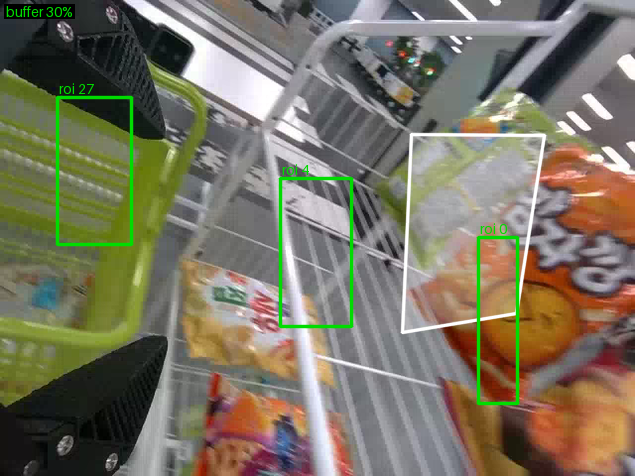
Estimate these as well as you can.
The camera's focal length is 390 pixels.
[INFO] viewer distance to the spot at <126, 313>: 30.3 cm
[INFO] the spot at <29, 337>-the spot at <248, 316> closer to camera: The spot at <29, 337>
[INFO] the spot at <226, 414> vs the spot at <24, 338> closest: The spot at <24, 338>
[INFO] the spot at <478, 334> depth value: 34.7 cm
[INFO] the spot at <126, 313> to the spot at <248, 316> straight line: 25.1 cm
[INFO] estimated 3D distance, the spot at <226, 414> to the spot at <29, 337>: 24.9 cm
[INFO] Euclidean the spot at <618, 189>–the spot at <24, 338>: 46.2 cm
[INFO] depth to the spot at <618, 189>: 32.1 cm
